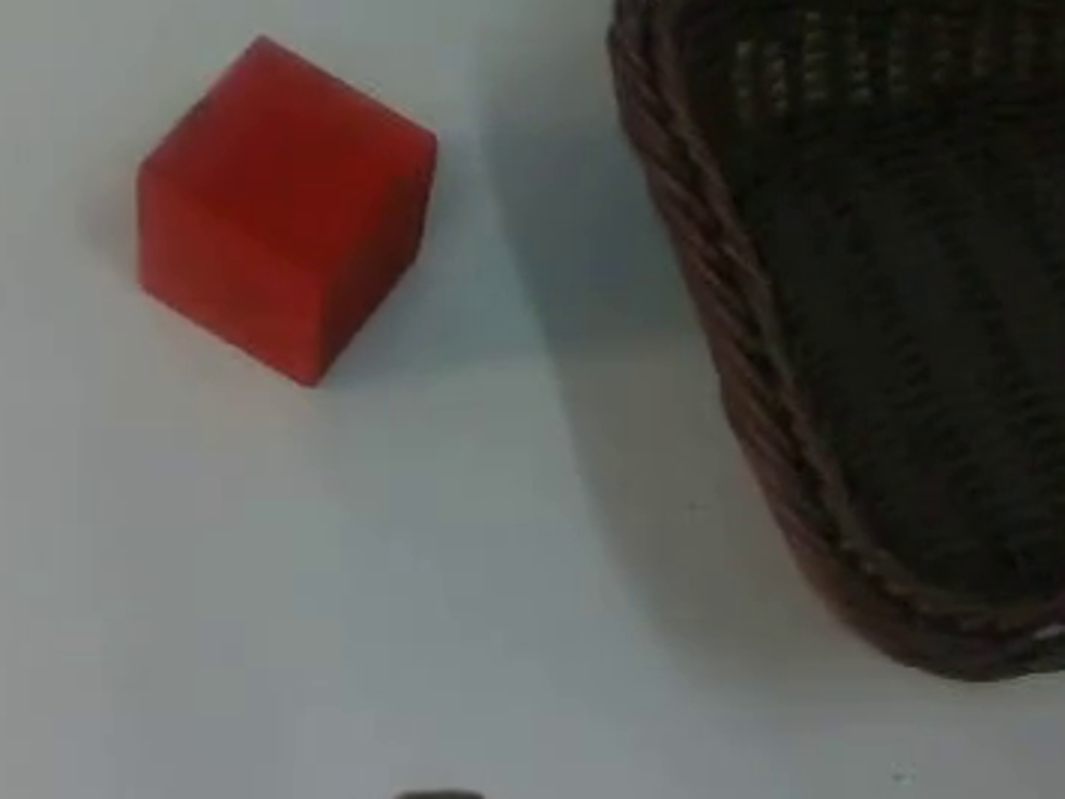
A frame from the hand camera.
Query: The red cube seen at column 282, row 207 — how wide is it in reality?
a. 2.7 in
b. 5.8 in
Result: a
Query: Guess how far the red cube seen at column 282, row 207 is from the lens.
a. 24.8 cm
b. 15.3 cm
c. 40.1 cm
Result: c
